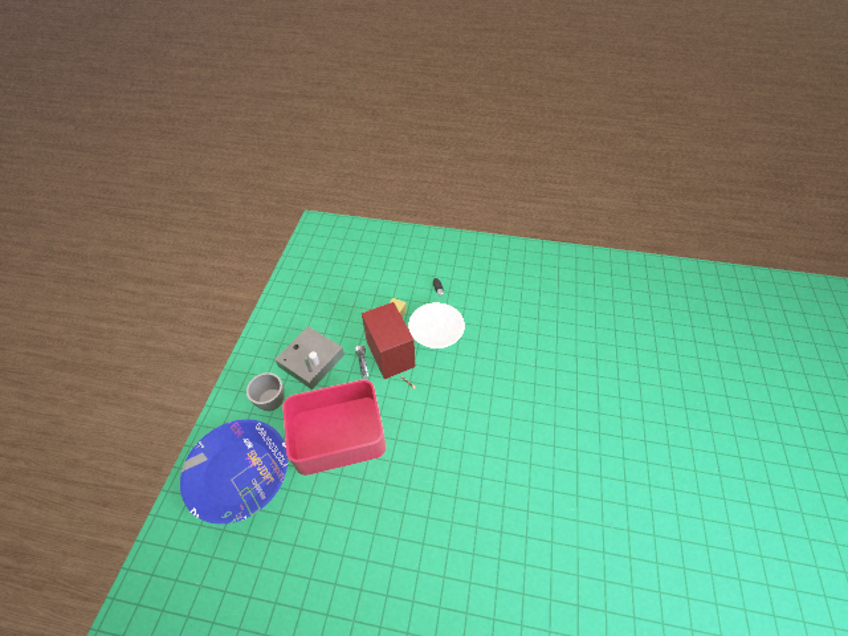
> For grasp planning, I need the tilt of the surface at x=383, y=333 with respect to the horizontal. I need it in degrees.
Approx. 0°
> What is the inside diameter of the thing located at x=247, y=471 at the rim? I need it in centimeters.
Approx. 14 cm
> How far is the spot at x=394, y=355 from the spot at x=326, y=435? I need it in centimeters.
Approx. 16 cm
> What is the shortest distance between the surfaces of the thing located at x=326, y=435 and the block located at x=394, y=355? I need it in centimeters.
Approx. 4 cm
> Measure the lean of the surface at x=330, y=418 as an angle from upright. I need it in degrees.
Approx. 90°
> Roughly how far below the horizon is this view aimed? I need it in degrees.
Approx. 53°
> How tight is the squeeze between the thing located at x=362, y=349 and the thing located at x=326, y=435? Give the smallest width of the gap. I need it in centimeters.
Approx. 3 cm
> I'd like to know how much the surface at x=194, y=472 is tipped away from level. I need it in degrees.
Approx. 32°
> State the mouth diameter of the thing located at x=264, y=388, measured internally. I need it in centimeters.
Approx. 5 cm
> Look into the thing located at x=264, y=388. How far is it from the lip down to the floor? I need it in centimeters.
Approx. 4 cm
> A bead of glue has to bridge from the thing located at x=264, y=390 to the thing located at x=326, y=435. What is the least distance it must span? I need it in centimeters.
Approx. 2 cm
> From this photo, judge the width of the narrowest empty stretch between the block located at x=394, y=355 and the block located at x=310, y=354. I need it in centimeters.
Approx. 4 cm
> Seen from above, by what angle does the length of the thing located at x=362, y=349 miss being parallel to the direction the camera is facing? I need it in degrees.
Approx. 13°
